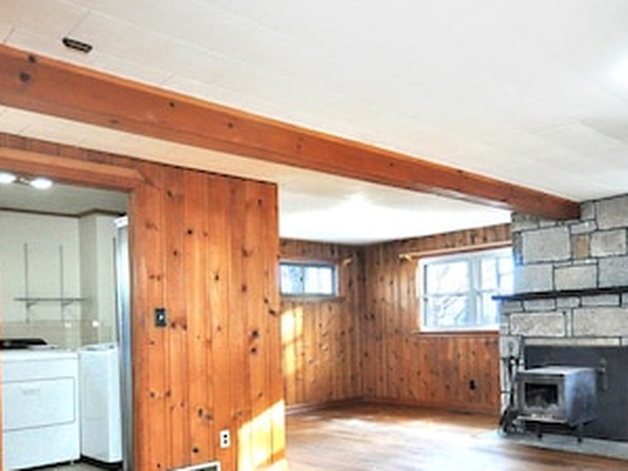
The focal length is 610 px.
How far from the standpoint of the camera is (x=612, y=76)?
2.69 metres

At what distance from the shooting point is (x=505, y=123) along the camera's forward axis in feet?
10.9

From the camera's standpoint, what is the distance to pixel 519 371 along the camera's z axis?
218 inches

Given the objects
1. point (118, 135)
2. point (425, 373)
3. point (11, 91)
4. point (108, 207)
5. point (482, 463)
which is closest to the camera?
point (11, 91)

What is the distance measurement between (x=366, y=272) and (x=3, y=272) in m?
4.65

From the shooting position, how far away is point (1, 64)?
98.9 inches

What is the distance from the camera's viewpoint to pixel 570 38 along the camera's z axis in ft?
7.73

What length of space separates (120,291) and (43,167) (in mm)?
1227

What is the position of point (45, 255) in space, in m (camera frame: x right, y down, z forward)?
(-2.39, 0.23, 5.94)

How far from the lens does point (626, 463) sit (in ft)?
13.7

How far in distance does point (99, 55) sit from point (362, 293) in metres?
6.58

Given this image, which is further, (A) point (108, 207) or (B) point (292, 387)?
(B) point (292, 387)

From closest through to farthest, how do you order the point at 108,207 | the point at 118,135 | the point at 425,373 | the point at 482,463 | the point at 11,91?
the point at 11,91, the point at 118,135, the point at 482,463, the point at 108,207, the point at 425,373

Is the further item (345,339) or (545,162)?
(345,339)

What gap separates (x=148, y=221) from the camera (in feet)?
13.6

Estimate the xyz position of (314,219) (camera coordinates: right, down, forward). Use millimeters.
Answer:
(42, -137, 6675)

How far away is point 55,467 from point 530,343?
170 inches

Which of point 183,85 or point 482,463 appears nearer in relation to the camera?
point 183,85

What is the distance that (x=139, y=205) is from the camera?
4130 mm

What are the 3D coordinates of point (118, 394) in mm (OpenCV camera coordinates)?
(-1496, 1266, 4893)

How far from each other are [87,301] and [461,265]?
4.40 m

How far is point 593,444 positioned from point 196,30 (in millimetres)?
4493

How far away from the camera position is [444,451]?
5.00 meters
